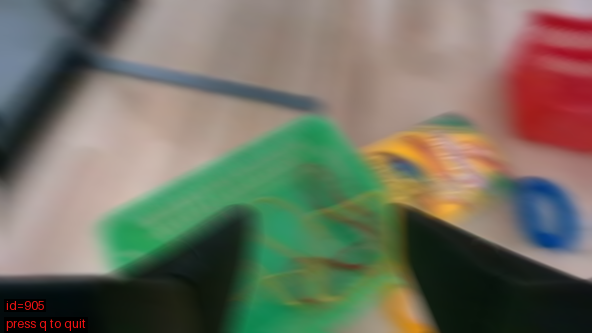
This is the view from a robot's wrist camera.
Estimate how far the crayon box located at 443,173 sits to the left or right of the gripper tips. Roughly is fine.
Right 98 mm.

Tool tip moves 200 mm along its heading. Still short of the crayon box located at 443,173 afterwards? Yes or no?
No.

